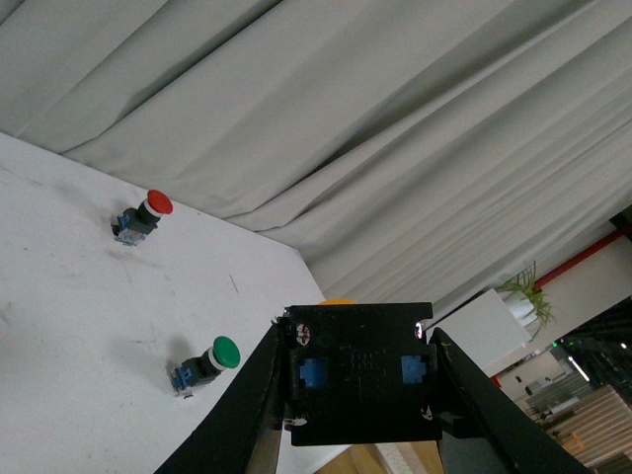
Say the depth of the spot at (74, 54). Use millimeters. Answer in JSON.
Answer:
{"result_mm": 388}
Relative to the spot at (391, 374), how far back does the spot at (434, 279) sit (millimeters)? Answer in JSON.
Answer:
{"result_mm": 1443}
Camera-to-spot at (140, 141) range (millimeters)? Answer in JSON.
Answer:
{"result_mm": 530}
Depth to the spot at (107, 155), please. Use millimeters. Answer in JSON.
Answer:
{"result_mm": 532}
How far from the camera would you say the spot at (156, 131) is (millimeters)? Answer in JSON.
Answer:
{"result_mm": 526}
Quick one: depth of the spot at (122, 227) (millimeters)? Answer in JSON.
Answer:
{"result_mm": 496}
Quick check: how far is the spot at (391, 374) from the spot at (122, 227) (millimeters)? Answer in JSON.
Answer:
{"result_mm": 490}
